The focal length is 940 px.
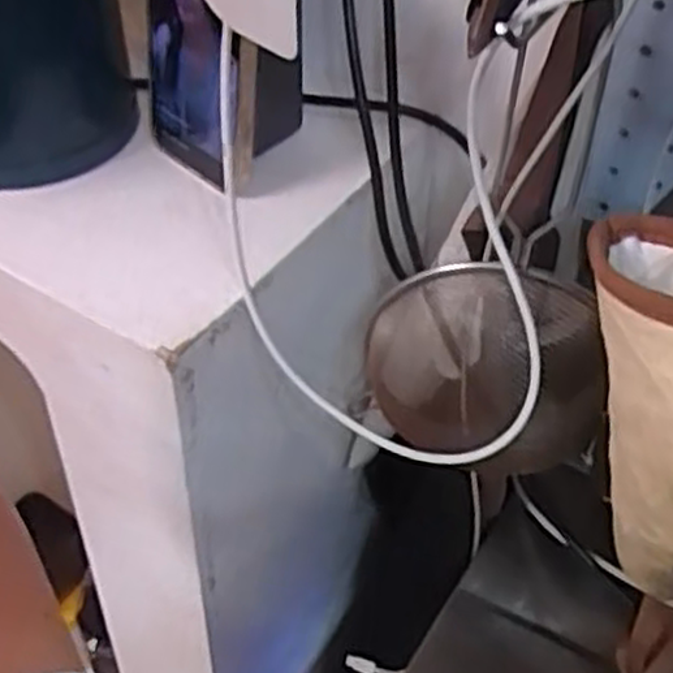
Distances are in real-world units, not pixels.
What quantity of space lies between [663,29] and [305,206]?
0.204 meters

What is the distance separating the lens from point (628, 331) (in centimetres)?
35.1

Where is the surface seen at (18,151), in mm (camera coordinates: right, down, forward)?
(-177, -103, 514)

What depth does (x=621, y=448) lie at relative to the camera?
0.399m

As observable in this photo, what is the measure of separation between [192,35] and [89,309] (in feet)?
0.511

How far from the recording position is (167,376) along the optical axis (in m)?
0.441

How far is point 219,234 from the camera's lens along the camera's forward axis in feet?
1.618

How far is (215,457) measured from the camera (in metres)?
0.517

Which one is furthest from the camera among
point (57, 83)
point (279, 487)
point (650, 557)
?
point (279, 487)

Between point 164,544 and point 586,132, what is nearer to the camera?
point 586,132

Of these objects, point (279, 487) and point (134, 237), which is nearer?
point (134, 237)

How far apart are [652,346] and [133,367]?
0.795ft

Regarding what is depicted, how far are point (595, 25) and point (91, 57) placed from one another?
29.5 cm

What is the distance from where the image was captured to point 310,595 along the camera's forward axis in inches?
30.04

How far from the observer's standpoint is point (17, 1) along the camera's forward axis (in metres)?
0.480

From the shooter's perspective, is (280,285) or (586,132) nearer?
(586,132)

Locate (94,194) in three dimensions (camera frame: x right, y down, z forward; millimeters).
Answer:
(-139, -81, 529)

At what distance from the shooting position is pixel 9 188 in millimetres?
526

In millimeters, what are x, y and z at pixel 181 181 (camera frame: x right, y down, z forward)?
(-90, -90, 537)

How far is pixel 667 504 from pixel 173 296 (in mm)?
243

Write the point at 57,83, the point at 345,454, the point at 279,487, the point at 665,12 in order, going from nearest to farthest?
the point at 665,12, the point at 57,83, the point at 279,487, the point at 345,454

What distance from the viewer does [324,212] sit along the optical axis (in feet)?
1.679

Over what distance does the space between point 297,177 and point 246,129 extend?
0.164 ft
